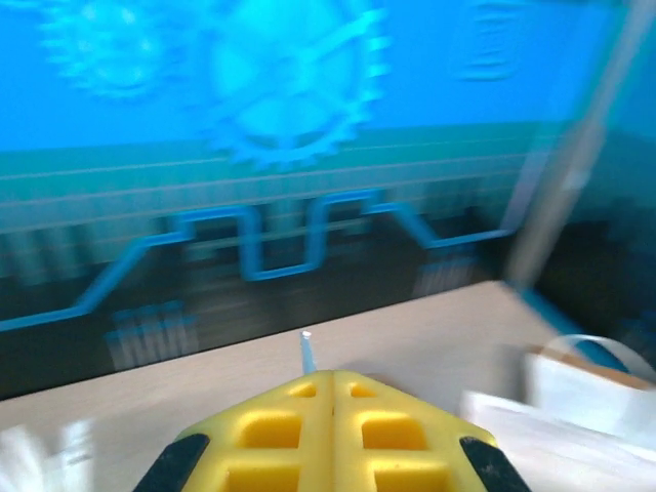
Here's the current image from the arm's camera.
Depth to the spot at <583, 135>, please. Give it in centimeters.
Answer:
78.9 cm.
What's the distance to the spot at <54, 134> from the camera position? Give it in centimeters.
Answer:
I'd say 46.8 cm.
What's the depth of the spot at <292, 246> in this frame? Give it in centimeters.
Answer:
About 69.1 cm from the camera.
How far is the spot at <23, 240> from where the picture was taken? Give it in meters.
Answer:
0.515 m.
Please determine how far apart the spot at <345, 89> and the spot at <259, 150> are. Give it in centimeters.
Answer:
Roughly 15.3 cm in a straight line.
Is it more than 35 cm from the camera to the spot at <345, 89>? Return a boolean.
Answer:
True
